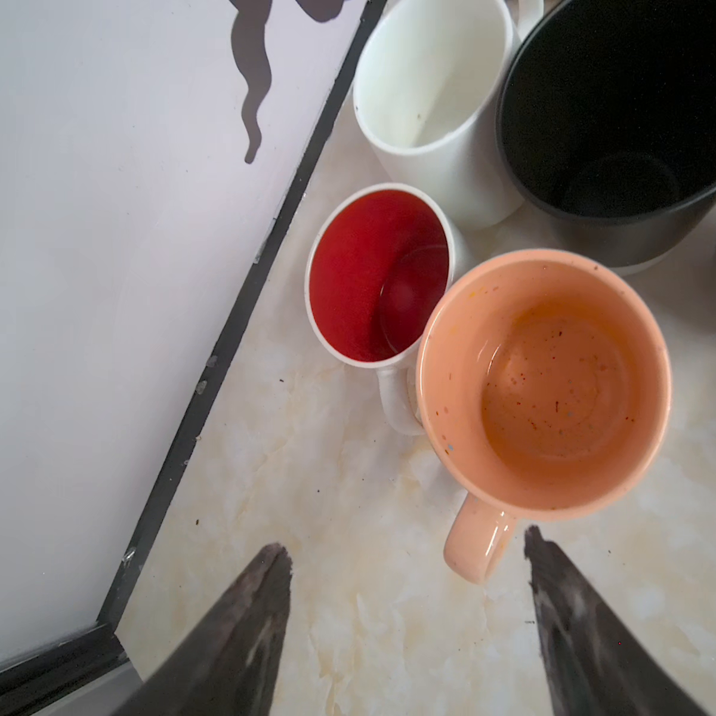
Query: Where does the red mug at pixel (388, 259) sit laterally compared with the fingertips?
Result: 0.7 centimeters to the left
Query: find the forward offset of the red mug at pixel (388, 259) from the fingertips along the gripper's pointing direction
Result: 18.8 centimeters
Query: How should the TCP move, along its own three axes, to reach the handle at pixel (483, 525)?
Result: 3.1 centimeters to the right, 3.9 centimeters down and 4.5 centimeters forward
